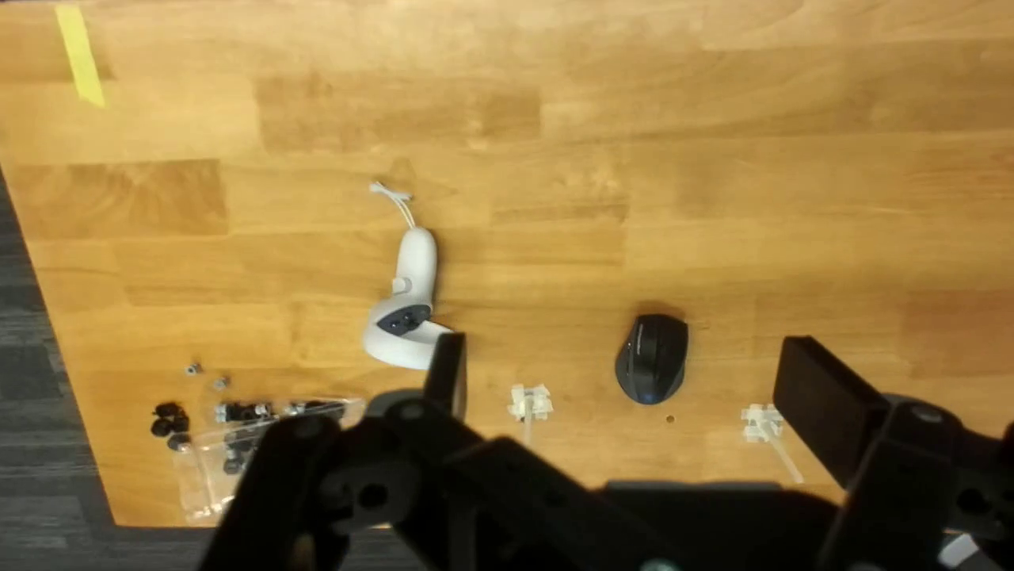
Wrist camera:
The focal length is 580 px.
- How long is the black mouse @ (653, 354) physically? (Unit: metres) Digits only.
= 0.095
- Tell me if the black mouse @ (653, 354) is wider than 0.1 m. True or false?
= False
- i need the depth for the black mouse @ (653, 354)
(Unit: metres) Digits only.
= 0.593
